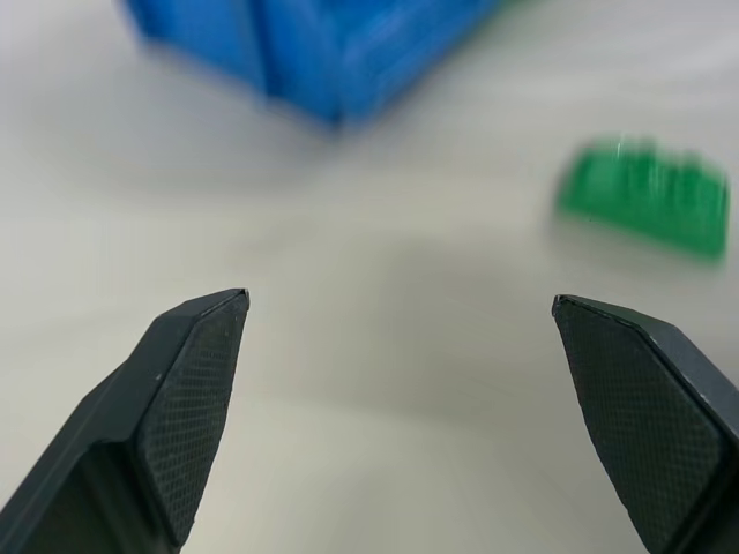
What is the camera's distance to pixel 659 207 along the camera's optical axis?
168 millimetres

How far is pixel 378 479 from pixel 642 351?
0.06 meters

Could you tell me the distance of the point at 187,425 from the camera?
0.225 ft

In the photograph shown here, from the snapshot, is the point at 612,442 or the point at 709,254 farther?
the point at 709,254

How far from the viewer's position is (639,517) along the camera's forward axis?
70 mm

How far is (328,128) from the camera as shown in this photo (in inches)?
8.58

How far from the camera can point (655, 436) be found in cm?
6.7

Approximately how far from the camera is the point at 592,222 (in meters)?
0.18

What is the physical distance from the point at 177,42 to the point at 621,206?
0.24m

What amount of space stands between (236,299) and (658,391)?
0.08 metres

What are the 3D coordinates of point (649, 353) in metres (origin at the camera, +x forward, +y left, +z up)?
(0.069, -0.043, -0.011)

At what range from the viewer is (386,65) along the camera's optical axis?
0.18m

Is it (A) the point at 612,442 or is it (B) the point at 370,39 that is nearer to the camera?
(A) the point at 612,442

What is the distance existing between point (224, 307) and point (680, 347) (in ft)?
0.25

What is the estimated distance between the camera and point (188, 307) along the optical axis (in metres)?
0.08

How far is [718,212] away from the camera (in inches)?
6.55

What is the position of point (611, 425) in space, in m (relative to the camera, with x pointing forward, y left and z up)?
(0.077, -0.042, -0.025)

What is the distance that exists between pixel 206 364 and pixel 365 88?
0.14 meters

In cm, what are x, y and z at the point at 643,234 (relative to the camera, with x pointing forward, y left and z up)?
(17.2, -10.5, 1.7)

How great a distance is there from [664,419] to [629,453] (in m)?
0.01
